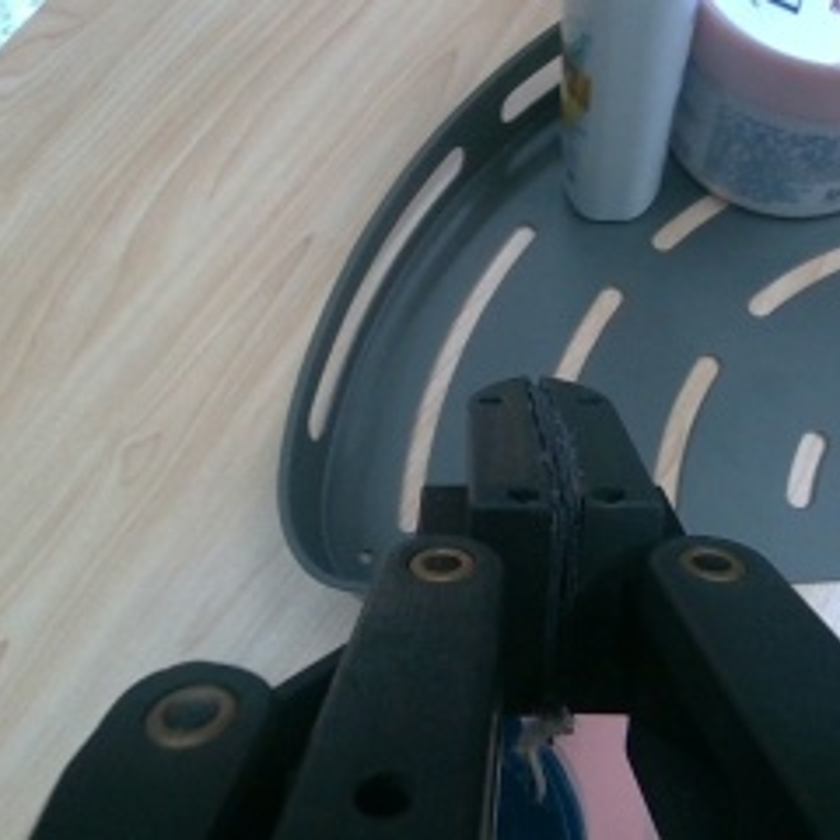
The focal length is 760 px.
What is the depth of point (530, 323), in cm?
26.4
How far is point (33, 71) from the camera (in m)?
0.337
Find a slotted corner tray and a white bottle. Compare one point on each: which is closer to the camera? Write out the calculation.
Slotted corner tray: at (495, 288), depth ≈ 27.0 cm
White bottle: at (635, 110), depth ≈ 21.8 cm
Compare the depths: 21.8 < 27.0
Closer: white bottle
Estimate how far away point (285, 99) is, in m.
0.312
